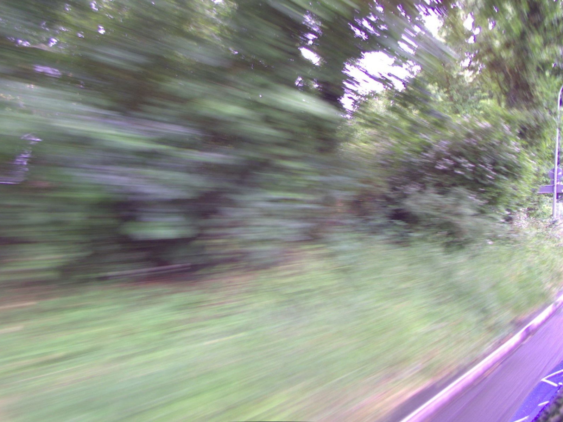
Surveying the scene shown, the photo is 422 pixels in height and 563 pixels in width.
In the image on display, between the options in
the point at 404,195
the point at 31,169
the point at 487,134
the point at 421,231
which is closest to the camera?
the point at 31,169

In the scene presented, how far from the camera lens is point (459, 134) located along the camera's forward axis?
359 inches

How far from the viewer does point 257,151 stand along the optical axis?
361 cm

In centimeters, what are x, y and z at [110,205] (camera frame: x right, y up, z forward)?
(-215, 6, 432)

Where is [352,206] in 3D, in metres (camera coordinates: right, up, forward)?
(1.70, 0.10, 8.41)

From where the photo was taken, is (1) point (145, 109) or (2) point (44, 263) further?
(1) point (145, 109)

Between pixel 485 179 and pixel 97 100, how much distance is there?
26.7ft

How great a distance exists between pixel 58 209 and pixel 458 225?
6.81m

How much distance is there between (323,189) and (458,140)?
755 cm

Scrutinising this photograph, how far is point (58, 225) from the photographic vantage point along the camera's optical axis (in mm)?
3204

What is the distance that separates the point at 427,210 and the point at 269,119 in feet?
15.8

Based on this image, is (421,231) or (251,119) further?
(421,231)

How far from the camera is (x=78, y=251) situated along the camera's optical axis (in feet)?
12.5

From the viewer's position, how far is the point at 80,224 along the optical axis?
12.1 ft

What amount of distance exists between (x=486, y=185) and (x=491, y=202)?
72 centimetres

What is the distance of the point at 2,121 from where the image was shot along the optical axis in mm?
2440

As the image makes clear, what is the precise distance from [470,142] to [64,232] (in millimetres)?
8206

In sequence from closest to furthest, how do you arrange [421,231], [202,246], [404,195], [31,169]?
[31,169]
[202,246]
[421,231]
[404,195]

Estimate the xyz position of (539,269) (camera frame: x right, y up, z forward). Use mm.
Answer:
(5329, -1154, 7385)

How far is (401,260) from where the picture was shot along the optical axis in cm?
607

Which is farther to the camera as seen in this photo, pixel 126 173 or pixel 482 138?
pixel 482 138

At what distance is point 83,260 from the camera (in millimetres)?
3685

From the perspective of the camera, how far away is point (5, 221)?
319 centimetres
